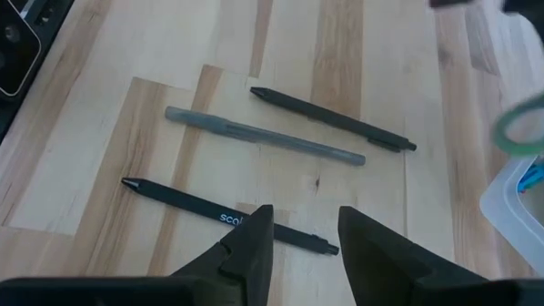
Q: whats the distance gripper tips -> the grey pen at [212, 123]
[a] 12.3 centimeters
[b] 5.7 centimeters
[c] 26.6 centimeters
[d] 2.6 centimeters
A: a
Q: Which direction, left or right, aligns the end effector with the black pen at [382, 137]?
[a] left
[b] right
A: b
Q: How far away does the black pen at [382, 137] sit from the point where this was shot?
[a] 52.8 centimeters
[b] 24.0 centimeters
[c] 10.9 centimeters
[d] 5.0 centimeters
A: b
